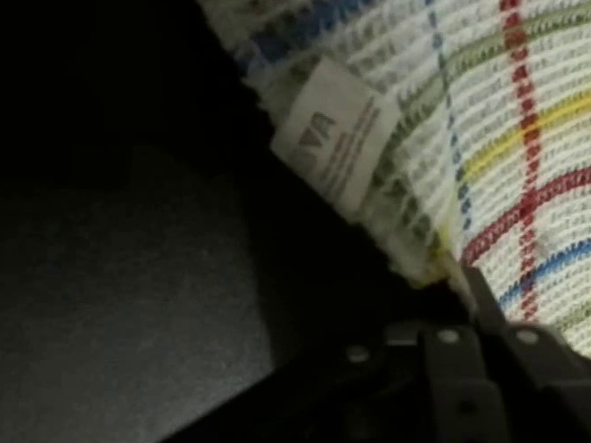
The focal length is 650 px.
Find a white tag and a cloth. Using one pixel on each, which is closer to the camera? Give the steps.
White tag: pixel (330, 138), depth ≈ 14.7 cm
Cloth: pixel (576, 53), depth ≈ 19.3 cm
Compare the depths: 14.7 < 19.3
Answer: white tag
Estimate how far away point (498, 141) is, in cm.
18.3
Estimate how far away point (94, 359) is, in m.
0.152
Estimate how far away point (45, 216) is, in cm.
13.8
